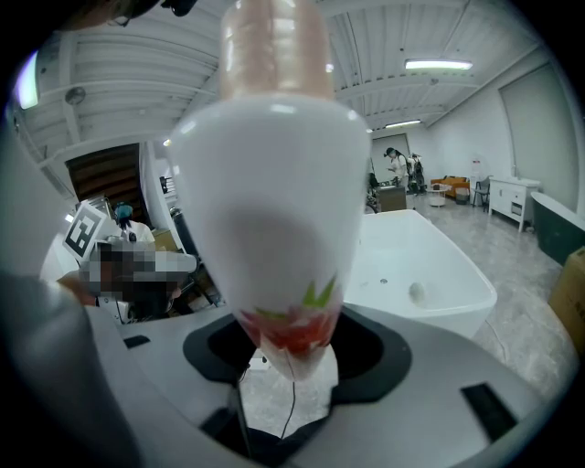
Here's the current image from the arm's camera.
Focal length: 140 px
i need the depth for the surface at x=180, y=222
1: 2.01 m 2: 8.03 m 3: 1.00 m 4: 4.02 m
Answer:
1
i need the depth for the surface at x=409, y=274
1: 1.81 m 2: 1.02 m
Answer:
2
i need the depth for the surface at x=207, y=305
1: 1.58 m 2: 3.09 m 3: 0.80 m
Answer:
1
